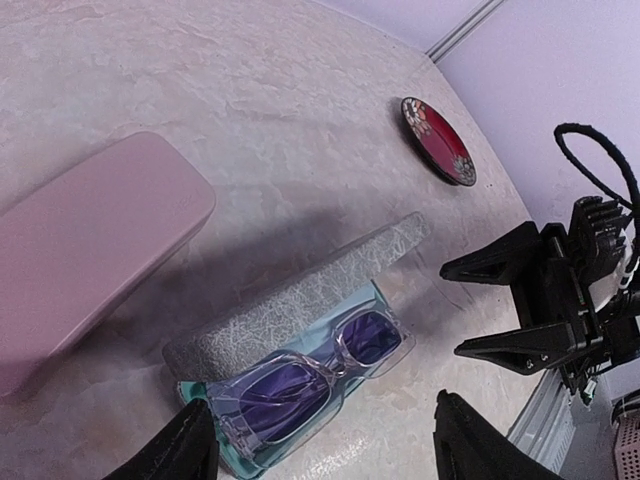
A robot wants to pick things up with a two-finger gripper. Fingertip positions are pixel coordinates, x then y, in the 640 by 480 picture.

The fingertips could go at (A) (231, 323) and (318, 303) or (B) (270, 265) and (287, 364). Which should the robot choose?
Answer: B

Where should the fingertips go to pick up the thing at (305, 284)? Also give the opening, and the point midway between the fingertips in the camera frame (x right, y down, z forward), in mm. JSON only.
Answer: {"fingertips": [[296, 256], [336, 325]], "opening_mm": 40, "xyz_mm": [-2, 25, 176]}

